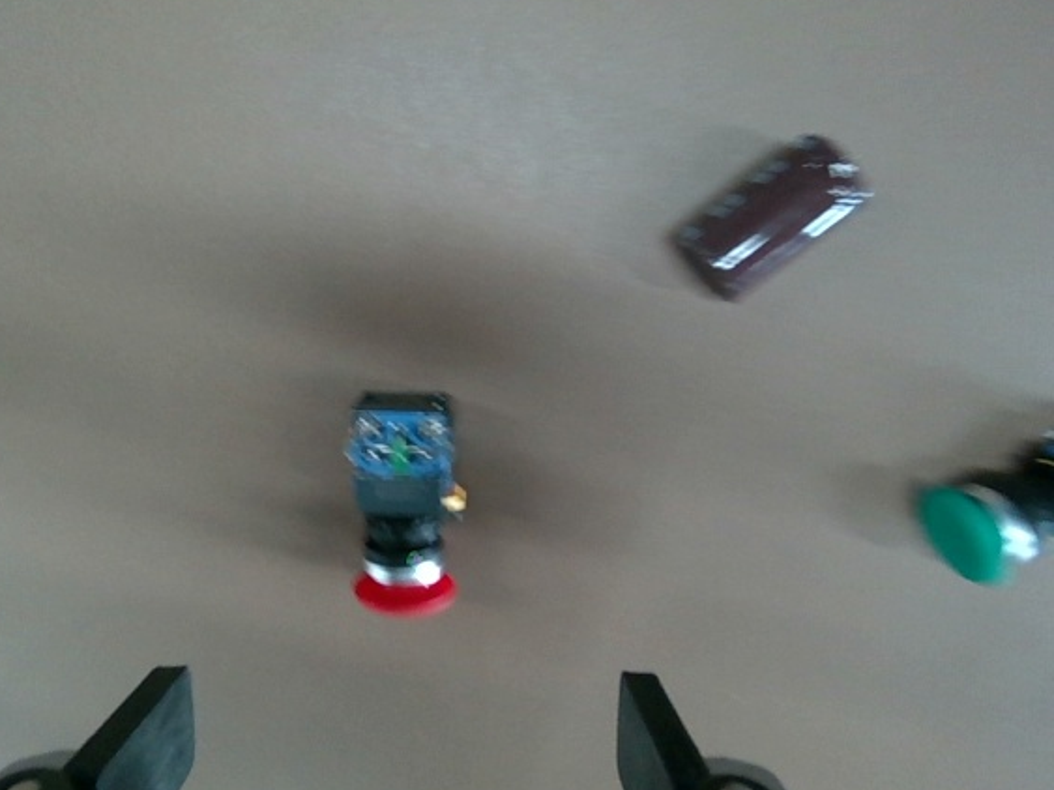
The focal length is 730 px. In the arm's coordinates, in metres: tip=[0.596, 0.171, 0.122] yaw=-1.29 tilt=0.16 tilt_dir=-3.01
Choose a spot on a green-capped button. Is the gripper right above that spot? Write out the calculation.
Green-capped button: at (976, 530)
Going straight down, the gripper lands at: (432, 515)
Gap right in the picture ≈ 0.195 m
Gap up in the picture ≈ -0.007 m
Picture right, in the arm's axes = (cos(yaw), sin(yaw)) = (cos(-1.29), sin(-1.29)) = (0.277, -0.961)
Picture up, in the arm's axes = (-sin(yaw), cos(yaw)) = (0.961, 0.277)
Move = gap right × picture right + gap up × picture up = 0.195 × (0.277, -0.961) + (-0.007) × (0.961, 0.277) = (0.047, -0.189) m
Target = tip + move = (0.596, 0.171) + (0.047, -0.189) = (0.643, -0.018) m
Distance to move = √(0.047² + (-0.189)²) = 0.195 m
Lined up (within 0.02 m)? 0.195 ≥ 0.02, so no
